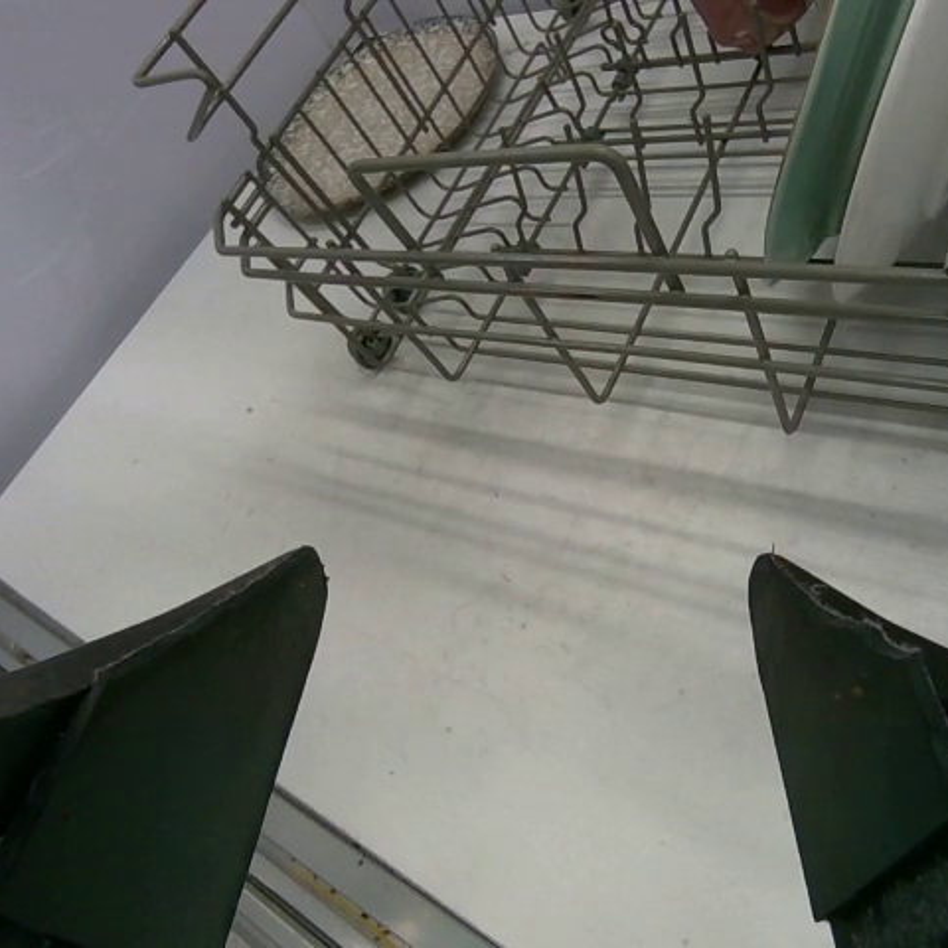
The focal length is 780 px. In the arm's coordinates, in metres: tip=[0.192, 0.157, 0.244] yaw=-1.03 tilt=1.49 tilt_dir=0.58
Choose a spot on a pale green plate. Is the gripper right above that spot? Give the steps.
Pale green plate: at (864, 30)
Spot straight below the gripper: (773, 810)
Error right in the picture ≈ 0.097 m
Error up in the picture ≈ 0.201 m
Picture right, in the arm's axes = (cos(yaw), sin(yaw)) = (cos(-1.03), sin(-1.03)) = (0.515, -0.857)
Picture up, in the arm's axes = (-sin(yaw), cos(yaw)) = (0.857, 0.515)
Move = error right × picture right + error up × picture up = 0.097 × (0.515, -0.857) + 0.201 × (0.857, 0.515) = (0.222, 0.020) m
New position = tip + move = (0.192, 0.157) + (0.222, 0.020) = (0.414, 0.177) m
Distance to move = √(0.222² + 0.020²) = 0.223 m
Lined up (within 0.02 m)? 0.223 ≥ 0.02, so no
